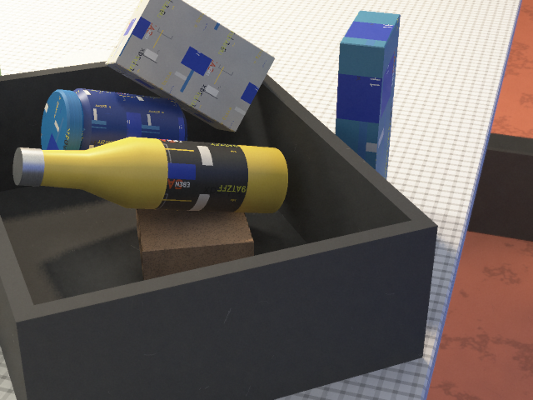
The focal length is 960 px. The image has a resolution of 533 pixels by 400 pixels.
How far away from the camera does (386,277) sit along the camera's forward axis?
2.263ft

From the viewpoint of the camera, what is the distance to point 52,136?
0.827 meters

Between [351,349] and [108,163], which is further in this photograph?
[108,163]

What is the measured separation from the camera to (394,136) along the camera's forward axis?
42.93 inches

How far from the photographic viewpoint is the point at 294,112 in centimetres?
85.5

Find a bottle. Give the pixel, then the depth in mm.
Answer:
(164, 174), 786 mm

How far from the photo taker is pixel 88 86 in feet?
3.109

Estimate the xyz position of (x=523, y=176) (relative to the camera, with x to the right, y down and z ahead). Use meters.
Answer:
(0.570, -0.053, 2.123)

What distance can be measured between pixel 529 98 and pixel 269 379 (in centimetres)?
240.3

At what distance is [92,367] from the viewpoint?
62.1cm

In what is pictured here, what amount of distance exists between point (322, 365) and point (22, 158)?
0.921 ft

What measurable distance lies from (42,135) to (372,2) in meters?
0.798

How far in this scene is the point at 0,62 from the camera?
1.272 m

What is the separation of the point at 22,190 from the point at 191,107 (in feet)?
0.721

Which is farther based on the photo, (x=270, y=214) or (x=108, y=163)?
(x=270, y=214)

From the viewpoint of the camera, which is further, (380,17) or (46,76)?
(46,76)

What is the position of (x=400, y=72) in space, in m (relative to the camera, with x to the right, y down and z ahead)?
(0.177, -0.168, 1.260)

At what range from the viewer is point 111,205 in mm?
940
